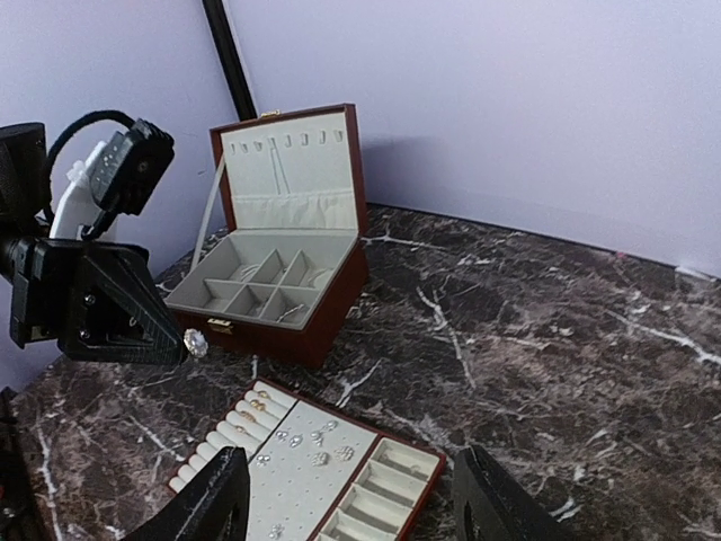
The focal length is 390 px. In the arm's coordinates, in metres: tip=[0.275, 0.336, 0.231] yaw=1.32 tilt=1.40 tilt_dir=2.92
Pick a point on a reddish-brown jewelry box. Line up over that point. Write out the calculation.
Reddish-brown jewelry box: pixel (320, 313)
Going straight down, the gripper lands: below the picture
Gap right in the picture ≈ -0.068 m
Gap up in the picture ≈ 0.264 m
Picture right, in the arm's axes = (cos(yaw), sin(yaw)) = (cos(1.32), sin(1.32)) = (0.248, 0.969)
Picture up, in the arm's axes = (-sin(yaw), cos(yaw)) = (-0.969, 0.248)
Move = gap right * picture right + gap up * picture up = -0.068 * (0.248, 0.969) + 0.264 * (-0.969, 0.248) = (-0.273, 0.000) m
Goal = tip + move = (0.275, 0.336) + (-0.273, 0.000) = (0.002, 0.336) m
Length of the move = sqrt((-0.273)^2 + 0.000^2) = 0.273 m
Lined up before the move (within 0.02 m)? 0.273 >= 0.02, so no
